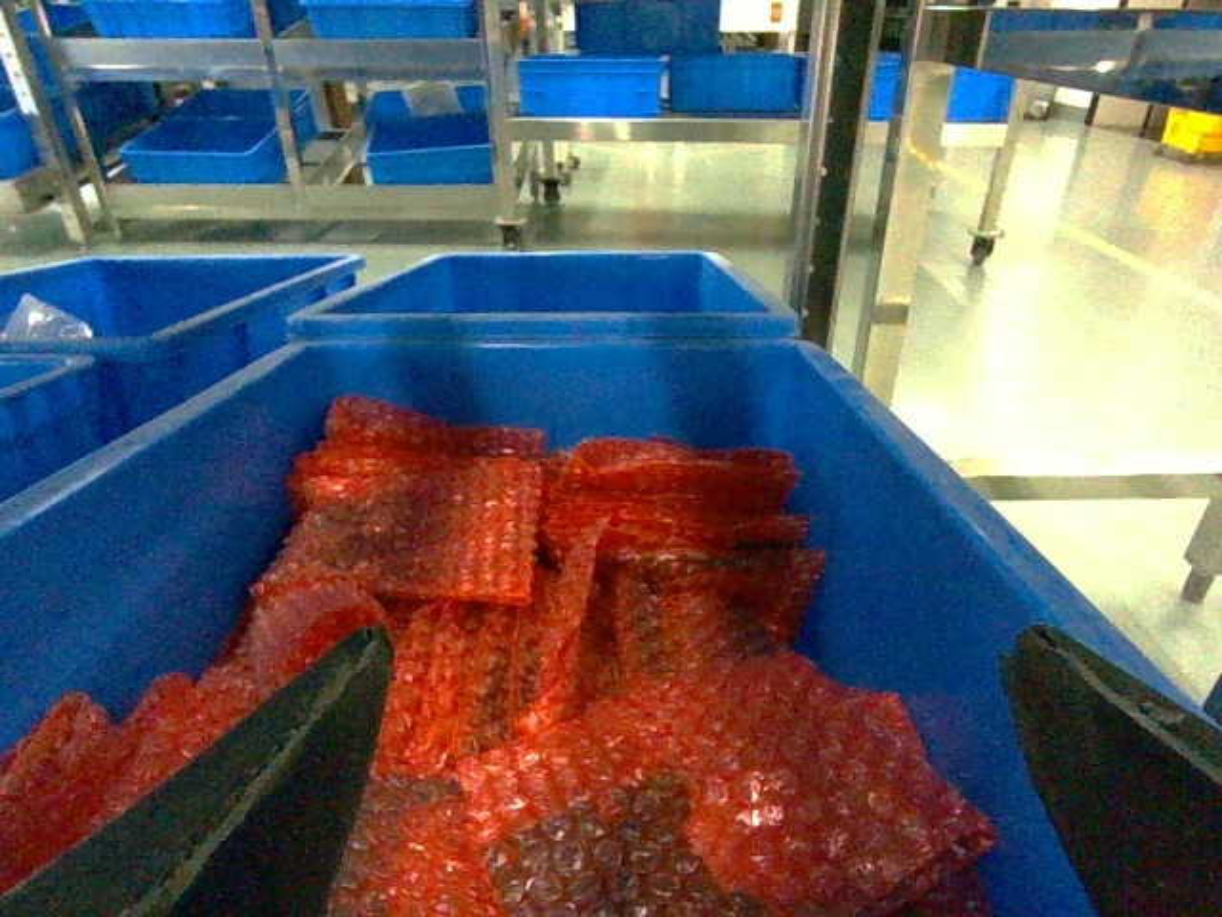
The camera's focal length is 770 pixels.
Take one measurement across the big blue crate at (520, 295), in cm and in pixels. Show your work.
Actual span ≈ 34.5 cm
Edge pixels: (336, 297), (770, 294)
Span in pixels = √((770 - 336)² + (297 - 294)²) = 434 px
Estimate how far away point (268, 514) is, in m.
0.419
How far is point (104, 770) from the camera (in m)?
0.235
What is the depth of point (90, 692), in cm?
27.8
